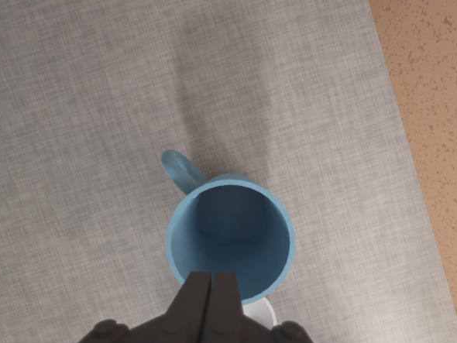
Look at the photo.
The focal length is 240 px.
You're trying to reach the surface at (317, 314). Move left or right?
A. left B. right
B.
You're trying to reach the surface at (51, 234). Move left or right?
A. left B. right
A.
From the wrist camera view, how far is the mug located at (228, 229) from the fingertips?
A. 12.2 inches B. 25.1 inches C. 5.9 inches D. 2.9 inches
C.
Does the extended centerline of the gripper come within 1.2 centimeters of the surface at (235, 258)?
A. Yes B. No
B.
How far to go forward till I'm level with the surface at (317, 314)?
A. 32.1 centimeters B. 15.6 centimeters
B.
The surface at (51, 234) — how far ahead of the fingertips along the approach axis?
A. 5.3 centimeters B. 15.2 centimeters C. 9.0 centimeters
B.
